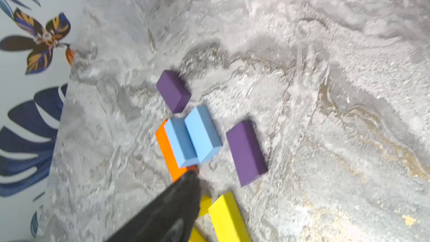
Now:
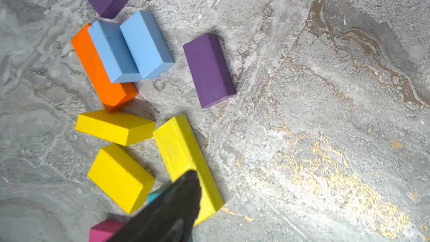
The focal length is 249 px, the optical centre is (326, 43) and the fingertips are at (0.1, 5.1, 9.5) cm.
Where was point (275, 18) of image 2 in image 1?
[292, 102]
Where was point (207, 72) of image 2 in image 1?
[244, 154]
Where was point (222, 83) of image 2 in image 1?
[255, 162]
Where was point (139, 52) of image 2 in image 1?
[197, 140]
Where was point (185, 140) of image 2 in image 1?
[231, 215]
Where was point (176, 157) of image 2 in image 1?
[226, 230]
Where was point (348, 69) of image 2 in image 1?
[356, 144]
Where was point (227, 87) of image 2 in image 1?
[259, 166]
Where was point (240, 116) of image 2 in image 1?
[272, 192]
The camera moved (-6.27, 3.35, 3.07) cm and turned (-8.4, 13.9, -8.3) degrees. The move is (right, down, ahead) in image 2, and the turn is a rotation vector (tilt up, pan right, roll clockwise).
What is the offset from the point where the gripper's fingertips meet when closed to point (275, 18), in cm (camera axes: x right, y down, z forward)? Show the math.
Same point in image 1: (292, 102)
Lens distortion: small
Without the rotation = (292, 102) rotated by (8.4, -13.9, 8.3) degrees = (223, 57)
Shift in x = 223 − 275 = -52 px
Pixels from centre = 223 − 326 = -103 px
Depth = (focal length × move right − pixels from centre × move ahead) ÷ shift = (249 × (-6.27) − (-103) × 3.07) ÷ (-52) = (-1561.23 − (-316.21)) ÷ (-52) = -1245.02 ÷ (-52) = 23.9 cm
Right of the camera ≈ -4.9 cm
Down from the camera ≈ -2.2 cm
Offset = (right, down, depth) − fingertips = (-4.9, -2.2, 23.9) − (0.1, 5.1, 9.5) = (-5.0, -7.3, 14.4) cm
Between the fingers? no
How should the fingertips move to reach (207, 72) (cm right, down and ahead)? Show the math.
Same point in image 1: (244, 154)
Lens distortion: small
Without the rotation = (244, 154) rotated by (8.4, -13.9, 8.3) degrees = (162, 105)
Shift in x = 162 − 207 = -45 px
Pixels from centre = 162 − 326 = -164 px
Depth = (focal length × move right − pixels from centre × move ahead) ÷ shift = (249 × (-6.27) − (-164) × 3.07) ÷ (-45) = (-1561.23 − (-503.48)) ÷ (-45) = -1057.75 ÷ (-45) = 23.5 cm
Right of the camera ≈ -11.2 cm
Down from the camera ≈ 2.6 cm
Offset = (right, down, depth) − fingertips = (-11.2, 2.6, 23.5) − (0.1, 5.1, 9.5) = (-11.3, -2.5, 14.0) cm
Between the fingers? no
